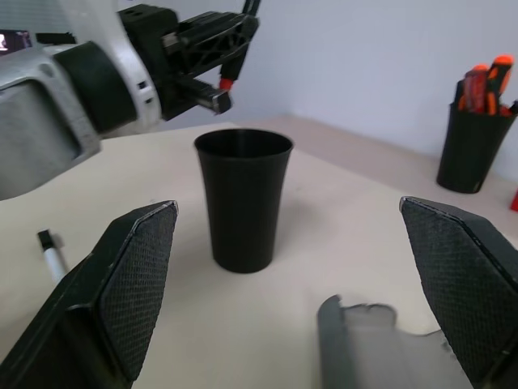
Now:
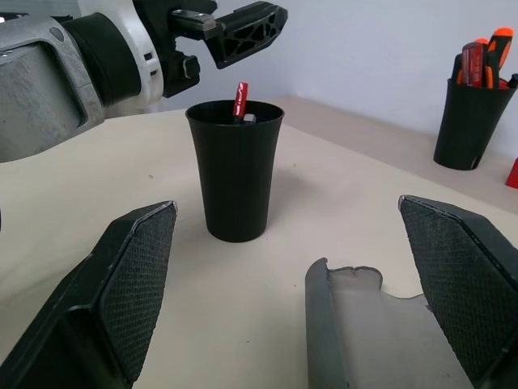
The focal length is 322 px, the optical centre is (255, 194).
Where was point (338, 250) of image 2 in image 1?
[348, 282]
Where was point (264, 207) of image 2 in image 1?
[271, 238]
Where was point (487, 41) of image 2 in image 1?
[487, 68]
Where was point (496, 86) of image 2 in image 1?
[498, 112]
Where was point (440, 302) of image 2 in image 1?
on the gripper
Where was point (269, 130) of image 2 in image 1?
[278, 162]
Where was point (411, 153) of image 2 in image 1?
[414, 176]
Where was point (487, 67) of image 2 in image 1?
[489, 94]
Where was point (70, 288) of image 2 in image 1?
on the gripper
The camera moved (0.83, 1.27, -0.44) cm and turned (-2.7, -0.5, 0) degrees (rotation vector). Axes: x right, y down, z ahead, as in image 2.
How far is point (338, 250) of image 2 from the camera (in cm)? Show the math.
In image 1: (348, 282)
Lens distortion: small
Without the rotation = (348, 282) rotated by (2.7, 0.5, 0) degrees = (350, 266)
Disparity in y = 266 - 250 = 16 px
Pixels from centre = 266 - 194 = 72 px
Depth = (focal length * move down - pixels from centre * move ahead) / disparity = (322 * 1.27 - 72 * (-0.44)) / 16 = (408.94 - (-31.68)) / 16 = 440.62 / 16 = 27.5 cm
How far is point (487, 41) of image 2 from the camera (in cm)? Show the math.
In image 1: (487, 68)
Lens distortion: small
Without the rotation = (487, 68) rotated by (2.7, 0.5, 0) degrees = (496, 49)
Disparity in x = 496 - 487 = 9 px, too small to triangulate
Depth by eye ~ 44.2 cm
